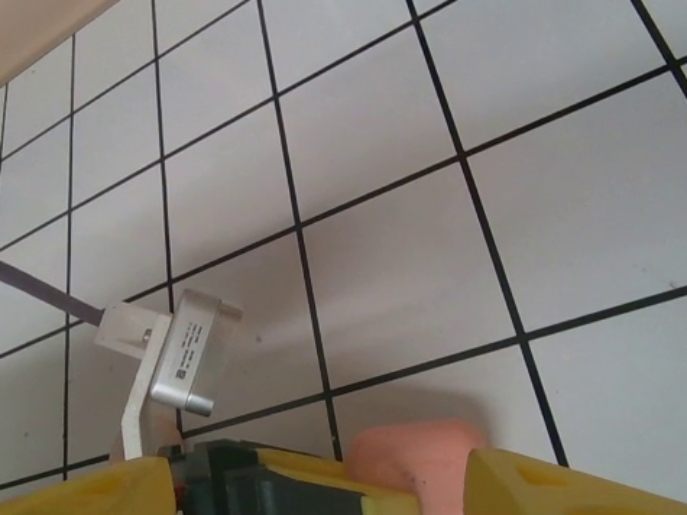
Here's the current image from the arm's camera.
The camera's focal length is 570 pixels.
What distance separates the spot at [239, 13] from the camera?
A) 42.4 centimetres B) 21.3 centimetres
A)
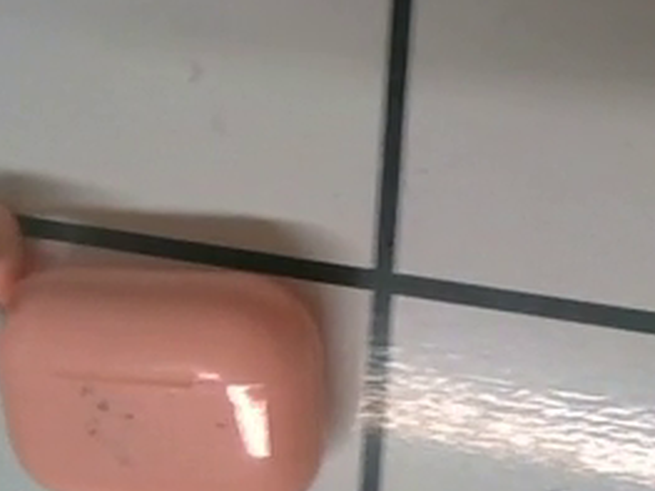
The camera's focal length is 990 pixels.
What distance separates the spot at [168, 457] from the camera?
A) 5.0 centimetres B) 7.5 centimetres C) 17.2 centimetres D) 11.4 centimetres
C)
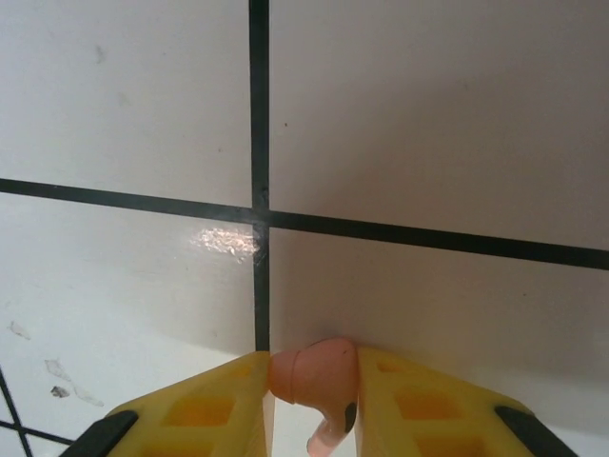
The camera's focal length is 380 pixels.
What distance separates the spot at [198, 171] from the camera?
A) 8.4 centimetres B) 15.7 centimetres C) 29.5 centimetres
A)
